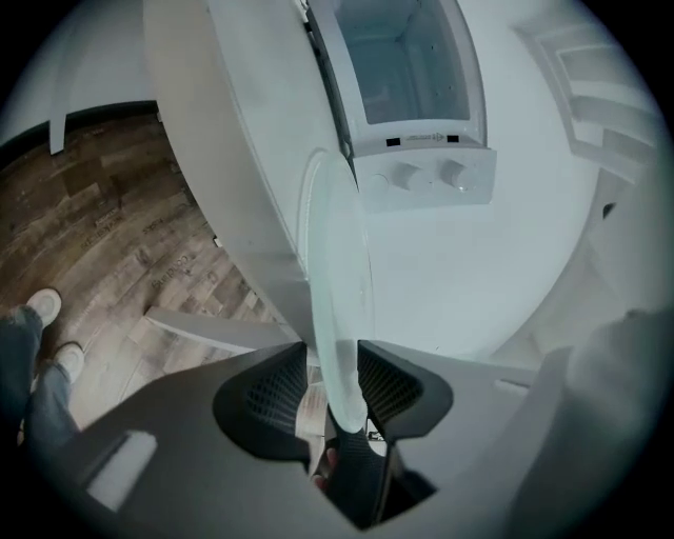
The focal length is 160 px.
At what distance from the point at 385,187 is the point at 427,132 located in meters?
0.118

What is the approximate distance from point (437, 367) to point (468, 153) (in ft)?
0.949

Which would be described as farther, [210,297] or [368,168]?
[210,297]

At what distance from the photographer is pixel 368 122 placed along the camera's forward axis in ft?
0.635

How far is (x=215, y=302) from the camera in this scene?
0.715 metres

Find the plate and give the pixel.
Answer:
(337, 264)

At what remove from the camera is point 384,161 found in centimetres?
20.4

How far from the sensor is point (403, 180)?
0.700 ft

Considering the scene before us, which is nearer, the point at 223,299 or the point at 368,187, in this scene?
the point at 368,187

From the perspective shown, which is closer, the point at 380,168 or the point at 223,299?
the point at 380,168

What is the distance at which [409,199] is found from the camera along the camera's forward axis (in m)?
0.234

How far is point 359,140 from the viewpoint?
0.692 ft

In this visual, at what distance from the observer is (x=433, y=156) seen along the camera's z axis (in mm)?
185

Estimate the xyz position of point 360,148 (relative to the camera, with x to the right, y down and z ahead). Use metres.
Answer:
(0.039, -0.190, 0.218)

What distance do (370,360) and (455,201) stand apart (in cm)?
27.8

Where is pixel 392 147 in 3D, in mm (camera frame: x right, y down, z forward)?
(86, -184, 203)

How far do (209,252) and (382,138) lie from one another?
920 millimetres

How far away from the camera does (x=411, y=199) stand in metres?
0.233
